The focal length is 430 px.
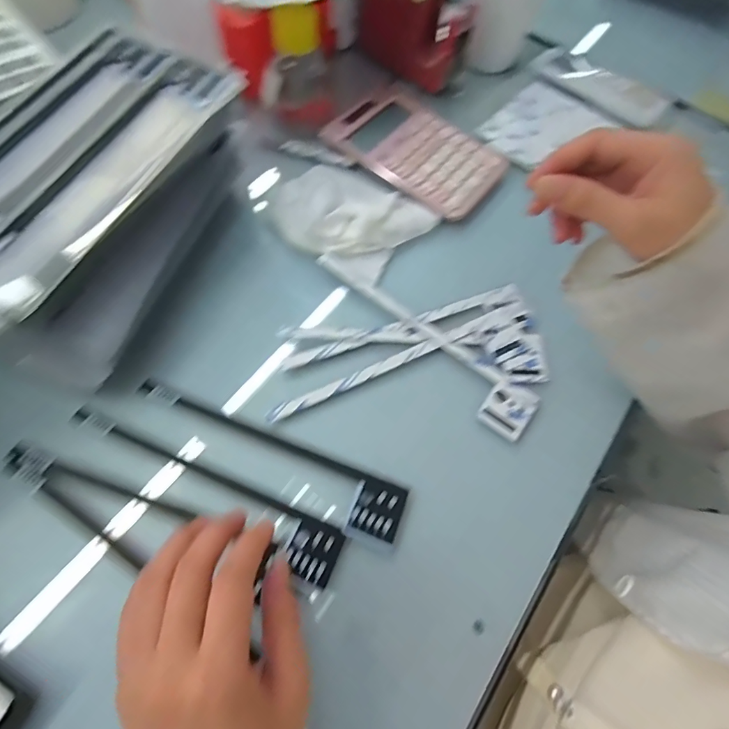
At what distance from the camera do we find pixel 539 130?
490 mm

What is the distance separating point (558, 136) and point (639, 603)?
1.540 ft

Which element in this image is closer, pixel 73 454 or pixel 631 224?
pixel 631 224

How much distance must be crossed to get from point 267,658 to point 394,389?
0.661 ft

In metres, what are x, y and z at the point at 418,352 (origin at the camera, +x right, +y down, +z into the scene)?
(0.046, -0.010, 0.364)

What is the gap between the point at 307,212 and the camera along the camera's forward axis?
0.40 m

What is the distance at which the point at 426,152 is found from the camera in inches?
17.56

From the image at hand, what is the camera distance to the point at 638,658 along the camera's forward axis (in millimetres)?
250

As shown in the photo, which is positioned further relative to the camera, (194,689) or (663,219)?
(663,219)

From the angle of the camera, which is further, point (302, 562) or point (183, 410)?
point (183, 410)

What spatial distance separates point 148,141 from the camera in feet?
1.00

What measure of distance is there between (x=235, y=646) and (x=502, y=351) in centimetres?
28.4

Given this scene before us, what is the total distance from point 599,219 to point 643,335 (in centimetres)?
8.5

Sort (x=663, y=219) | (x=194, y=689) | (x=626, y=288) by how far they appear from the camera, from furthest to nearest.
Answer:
(x=626, y=288)
(x=663, y=219)
(x=194, y=689)

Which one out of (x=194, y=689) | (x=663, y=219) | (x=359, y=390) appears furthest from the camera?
(x=359, y=390)

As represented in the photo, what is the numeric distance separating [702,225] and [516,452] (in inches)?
7.46

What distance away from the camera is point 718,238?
246 millimetres

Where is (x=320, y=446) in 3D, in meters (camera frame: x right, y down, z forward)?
(-0.034, 0.063, 0.331)

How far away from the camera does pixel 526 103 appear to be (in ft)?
1.68

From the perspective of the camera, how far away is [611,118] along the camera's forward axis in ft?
1.66

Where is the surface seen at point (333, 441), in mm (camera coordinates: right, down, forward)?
(-24, 60, 334)

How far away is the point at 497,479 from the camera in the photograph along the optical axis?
1.089ft

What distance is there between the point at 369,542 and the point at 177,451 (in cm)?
15.7
